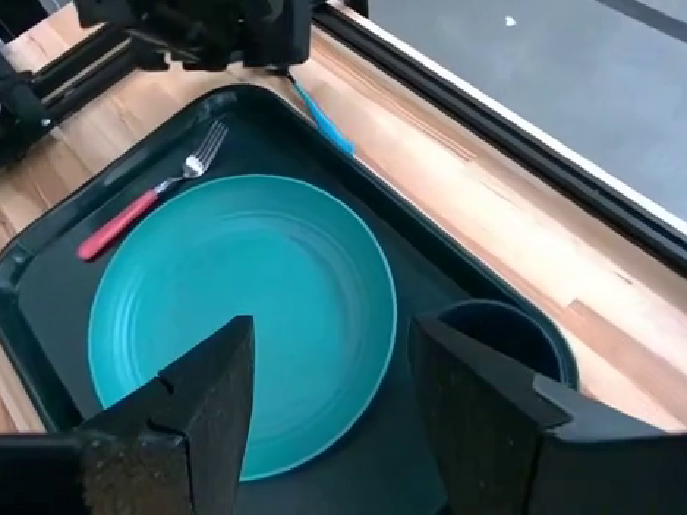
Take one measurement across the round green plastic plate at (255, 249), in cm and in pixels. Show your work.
Actual span ≈ 25.5 cm
Opposite edges: (119, 249), (378, 385)
Span in pixels = √((378 − 119)² + (385 − 249)²) = 293 px
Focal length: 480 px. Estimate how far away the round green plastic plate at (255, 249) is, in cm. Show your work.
Distance from the camera = focal length × actual span / span in pixels = 480 × 25.5 / 293 = 41.8 cm
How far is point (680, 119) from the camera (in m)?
1.448
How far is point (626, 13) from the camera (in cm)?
164.5
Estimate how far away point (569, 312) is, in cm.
37.9
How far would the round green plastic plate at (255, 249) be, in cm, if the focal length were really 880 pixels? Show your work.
Distance from the camera = focal length × actual span / span in pixels = 880 × 25.5 / 293 = 76.6 cm
